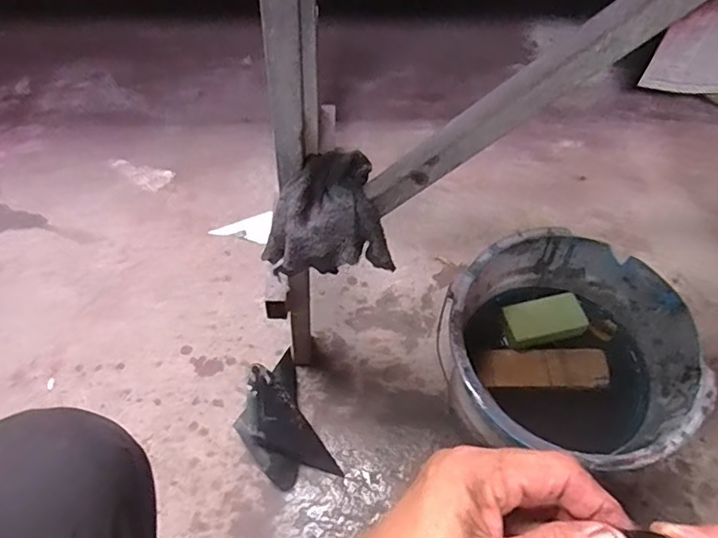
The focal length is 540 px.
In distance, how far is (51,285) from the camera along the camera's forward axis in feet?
2.829

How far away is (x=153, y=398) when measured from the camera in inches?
30.43

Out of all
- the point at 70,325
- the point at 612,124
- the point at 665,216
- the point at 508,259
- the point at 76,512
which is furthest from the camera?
the point at 612,124

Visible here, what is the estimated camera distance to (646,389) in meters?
0.647

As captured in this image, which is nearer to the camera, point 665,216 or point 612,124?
point 665,216

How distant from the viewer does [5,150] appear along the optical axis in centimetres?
103.1

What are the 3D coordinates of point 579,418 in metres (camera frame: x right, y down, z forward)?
(0.312, 0.212, 0.786)

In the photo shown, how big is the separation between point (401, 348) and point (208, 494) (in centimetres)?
33.6

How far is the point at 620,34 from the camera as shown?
366mm

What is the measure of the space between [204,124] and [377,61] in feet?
1.337

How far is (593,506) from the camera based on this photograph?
0.860ft

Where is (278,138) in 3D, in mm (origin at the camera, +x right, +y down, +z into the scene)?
(-67, -109, 451)

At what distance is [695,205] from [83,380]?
1.058 m

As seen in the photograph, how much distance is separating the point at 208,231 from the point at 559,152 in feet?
2.209

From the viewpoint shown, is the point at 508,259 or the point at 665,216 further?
the point at 665,216

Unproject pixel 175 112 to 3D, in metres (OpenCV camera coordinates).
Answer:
(-0.377, -0.320, 1.100)

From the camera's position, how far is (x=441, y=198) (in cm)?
95.3

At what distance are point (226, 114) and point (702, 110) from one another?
975mm

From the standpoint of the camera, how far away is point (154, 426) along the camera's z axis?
29.36 inches

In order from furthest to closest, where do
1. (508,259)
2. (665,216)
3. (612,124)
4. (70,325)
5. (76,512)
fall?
(612,124), (665,216), (70,325), (508,259), (76,512)

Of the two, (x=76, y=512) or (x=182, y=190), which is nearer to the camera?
(x=76, y=512)

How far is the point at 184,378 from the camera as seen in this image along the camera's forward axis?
0.789m

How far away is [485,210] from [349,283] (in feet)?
0.917
